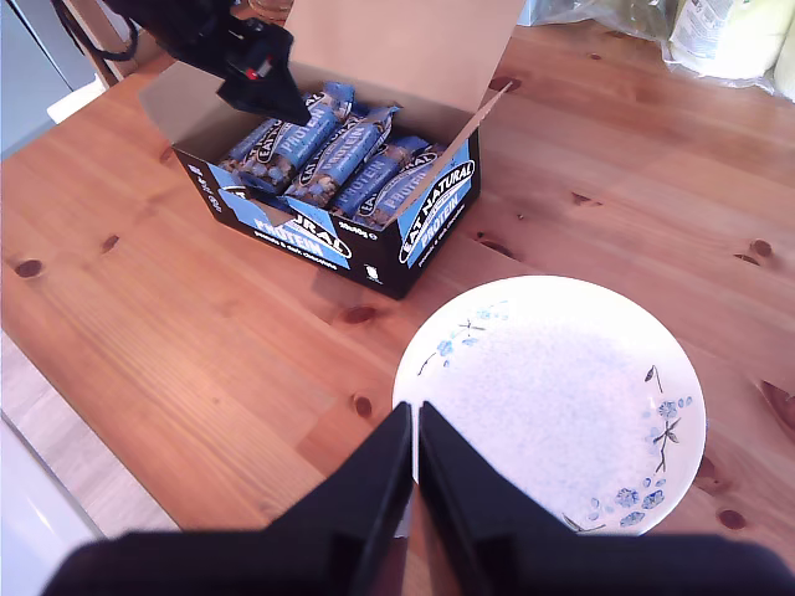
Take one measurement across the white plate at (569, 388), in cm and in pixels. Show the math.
True size ≈ 19.1 cm
Edges: (426, 322), (698, 465)
Apparent size = √((698 − 426)² + (465 − 322)²) = 307 px
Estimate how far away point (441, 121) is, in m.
0.485
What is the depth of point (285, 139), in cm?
48.9
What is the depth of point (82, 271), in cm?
55.4
